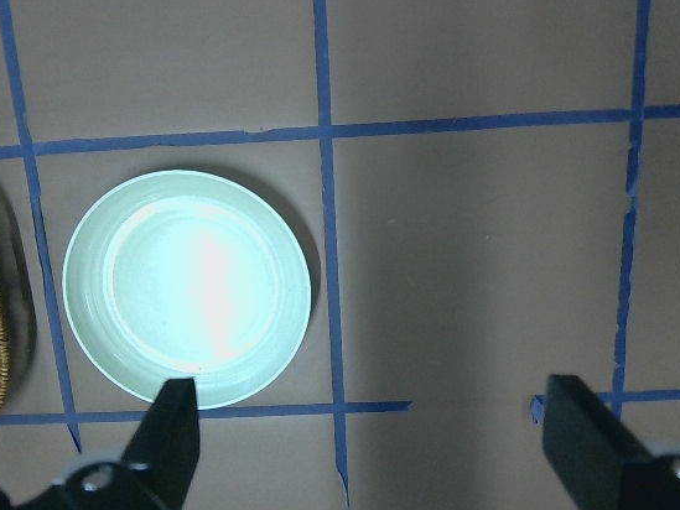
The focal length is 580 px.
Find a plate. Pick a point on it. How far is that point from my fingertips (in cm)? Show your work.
Where the fingertips would meet: at (369, 392), depth ≈ 15.9 cm
Plate: at (187, 279), depth ≈ 47.4 cm
Forward = object depth - fingertip depth = 47.4 - 15.9 = 31.5 cm
Right of the fingertips ≈ -12.6 cm
Down from the fingertips ≈ -1.6 cm
Total distance = √(forward² + right² + down²) = √(31.5² + (-12.6)² + (-1.6)²) = 34.0 cm
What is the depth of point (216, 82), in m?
0.44
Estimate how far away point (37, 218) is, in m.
0.47
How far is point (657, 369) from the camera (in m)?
0.49
